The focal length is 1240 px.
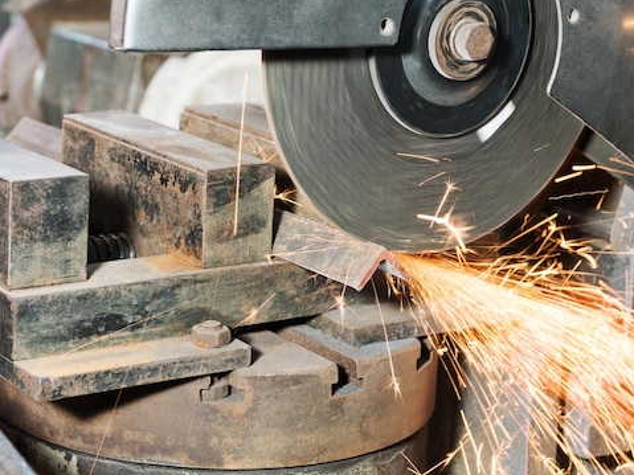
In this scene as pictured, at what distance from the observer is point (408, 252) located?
2190 mm

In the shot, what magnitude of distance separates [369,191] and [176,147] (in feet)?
1.25

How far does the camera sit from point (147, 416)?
2.10 metres

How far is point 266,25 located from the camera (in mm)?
1915

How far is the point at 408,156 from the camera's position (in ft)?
7.14

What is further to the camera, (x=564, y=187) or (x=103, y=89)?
(x=103, y=89)

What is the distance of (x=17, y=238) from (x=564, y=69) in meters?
0.94

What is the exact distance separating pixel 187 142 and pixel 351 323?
1.52 ft

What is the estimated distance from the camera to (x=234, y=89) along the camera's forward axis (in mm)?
3787

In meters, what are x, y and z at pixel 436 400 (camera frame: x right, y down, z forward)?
(0.25, 0.35, 2.65)

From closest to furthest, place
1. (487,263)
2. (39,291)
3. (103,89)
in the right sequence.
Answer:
(39,291)
(487,263)
(103,89)

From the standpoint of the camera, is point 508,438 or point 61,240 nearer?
point 61,240

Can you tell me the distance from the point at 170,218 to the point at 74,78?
2.79 m

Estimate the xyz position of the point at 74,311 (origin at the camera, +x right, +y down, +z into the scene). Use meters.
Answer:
(-0.39, 0.12, 1.98)

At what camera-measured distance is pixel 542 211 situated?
8.46 ft

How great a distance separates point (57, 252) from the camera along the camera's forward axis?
200 cm

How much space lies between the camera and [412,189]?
2.18m

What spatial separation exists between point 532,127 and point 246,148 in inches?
22.5

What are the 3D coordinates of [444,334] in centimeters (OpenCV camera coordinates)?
(24, 18, 237)

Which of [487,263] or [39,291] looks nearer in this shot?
[39,291]

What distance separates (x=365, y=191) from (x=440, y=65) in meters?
0.25

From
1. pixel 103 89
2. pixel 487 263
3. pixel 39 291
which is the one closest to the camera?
pixel 39 291

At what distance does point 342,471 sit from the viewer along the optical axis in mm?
2173
